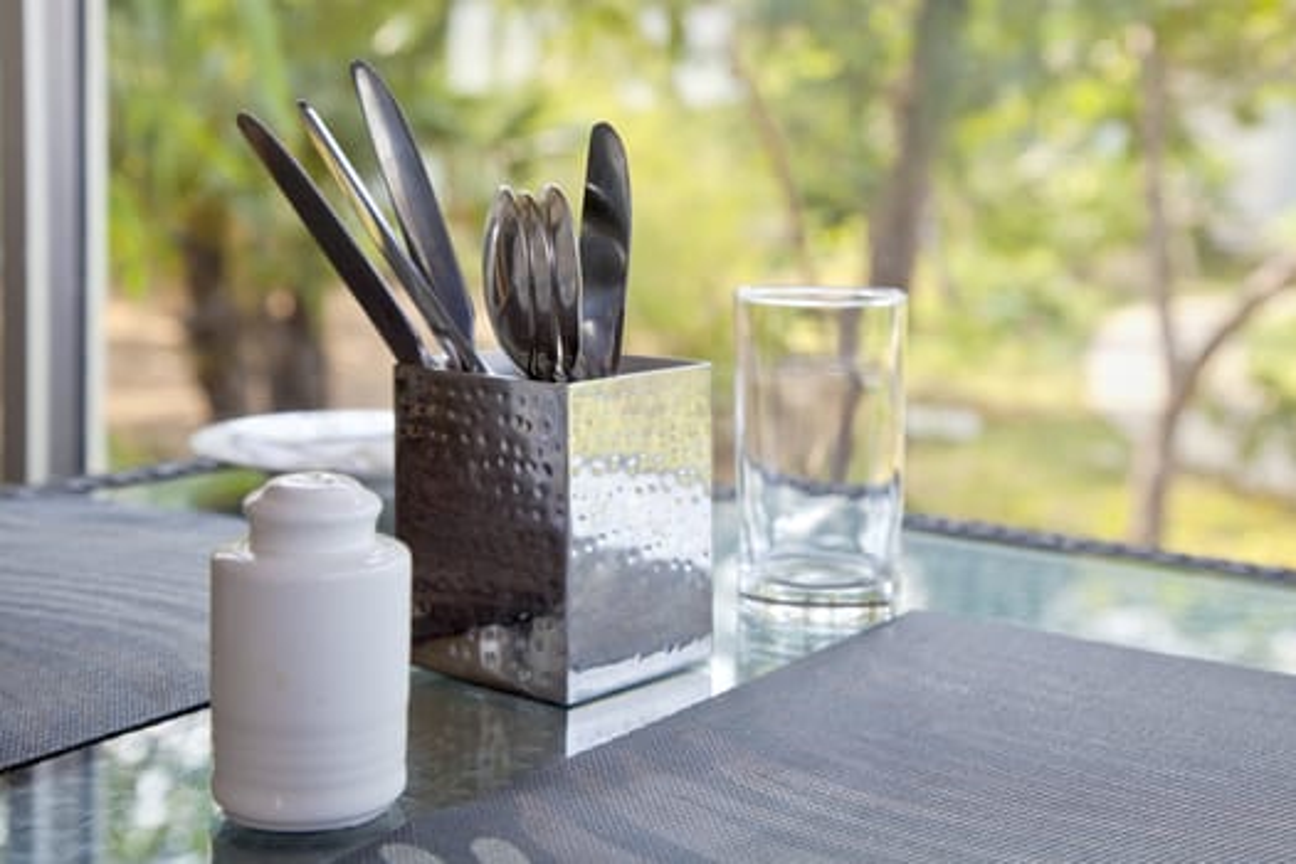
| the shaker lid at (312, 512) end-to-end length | 4 cm. |
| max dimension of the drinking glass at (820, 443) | 11 cm. |
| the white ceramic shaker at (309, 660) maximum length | 10 cm. |
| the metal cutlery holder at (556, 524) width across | 10 cm. |
